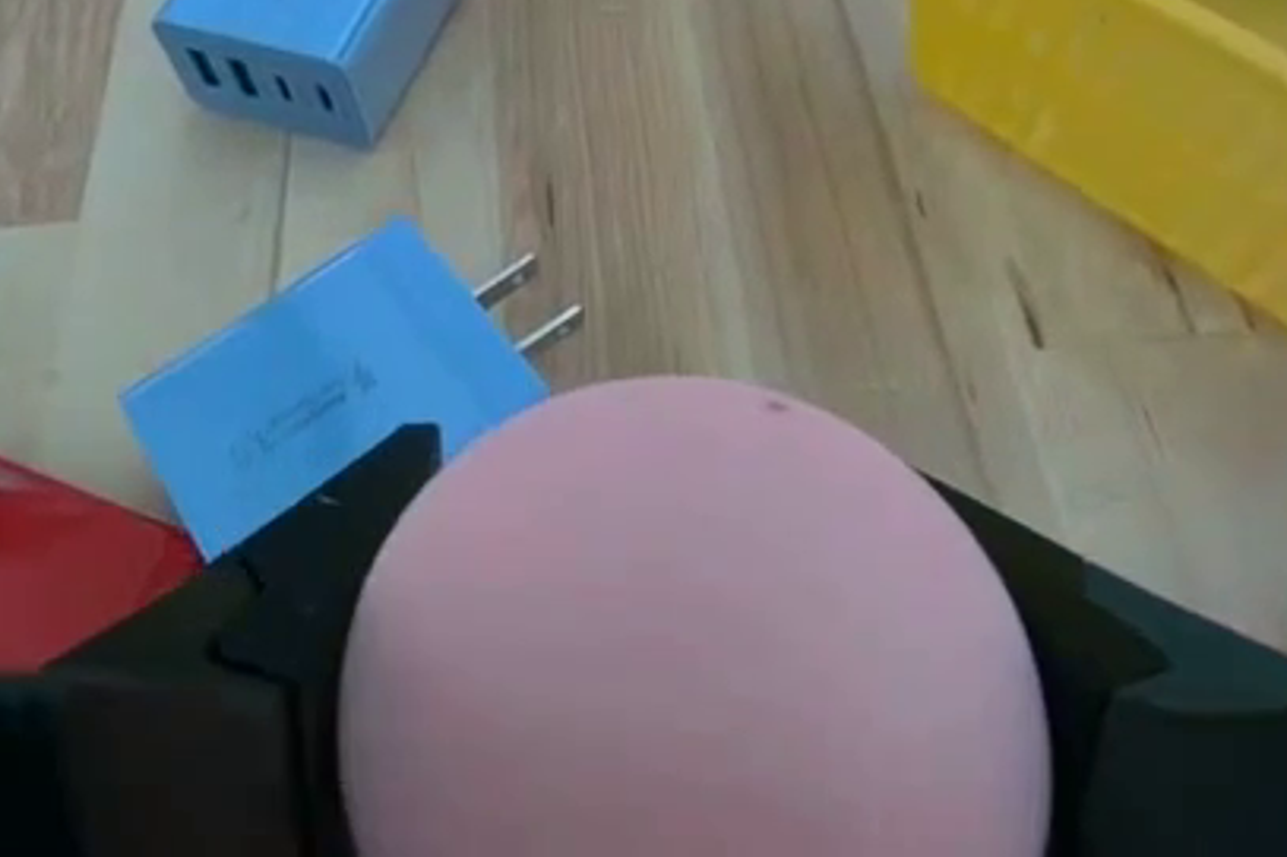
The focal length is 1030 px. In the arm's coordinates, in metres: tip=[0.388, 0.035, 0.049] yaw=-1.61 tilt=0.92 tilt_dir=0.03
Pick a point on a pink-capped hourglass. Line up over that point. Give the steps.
Pink-capped hourglass: pixel (694, 592)
Where the gripper would land: (629, 620)
Error right in the picture ≈ 0.004 m
Error up in the picture ≈ -0.024 m (as if seen from straight overhead; perspective puts the point's pixel above the landing spot)
Picture right, in the arm's axes = (cos(yaw), sin(yaw)) = (cos(-1.61), sin(-1.61)) = (-0.039, -0.999)
Picture up, in the arm's axes = (-sin(yaw), cos(yaw)) = (0.999, -0.039)
Move = error right · picture right + error up · picture up = 0.004 · (-0.039, -0.999) + (-0.024) · (0.999, -0.039) = (-0.024, -0.003) m
Target = tip + move = (0.388, 0.035) + (-0.024, -0.003) = (0.364, 0.032) m
Length of the move = √((-0.024)² + (-0.003)²) = 0.024 m
Already lined up (within 0.02 m)? 0.024 ≥ 0.02, so no
